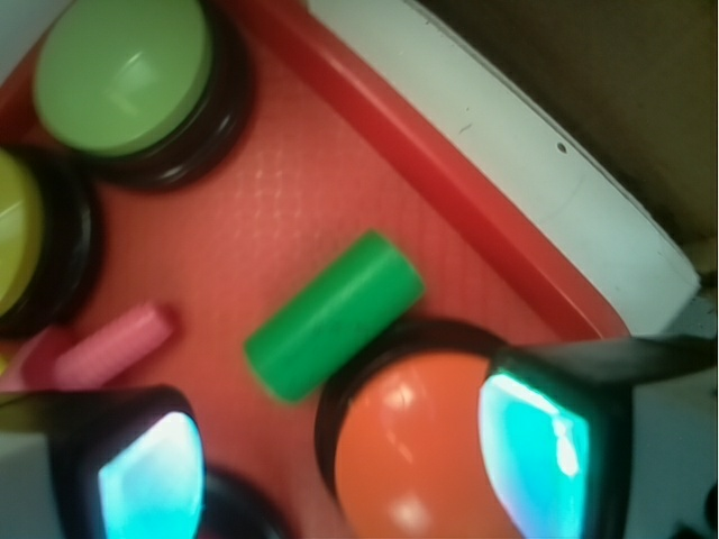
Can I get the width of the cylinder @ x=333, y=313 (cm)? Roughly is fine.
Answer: Close to 3 centimeters.
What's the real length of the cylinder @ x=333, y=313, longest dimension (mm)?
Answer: Roughly 61 millimeters.
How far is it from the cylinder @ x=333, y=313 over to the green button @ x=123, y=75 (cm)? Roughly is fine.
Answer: 11 centimeters or so.
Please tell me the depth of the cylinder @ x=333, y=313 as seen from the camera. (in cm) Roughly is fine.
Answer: The depth is 12 centimeters.
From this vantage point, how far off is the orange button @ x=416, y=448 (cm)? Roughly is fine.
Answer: It's about 11 centimeters away.
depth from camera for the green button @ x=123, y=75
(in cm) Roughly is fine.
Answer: Around 12 centimeters.
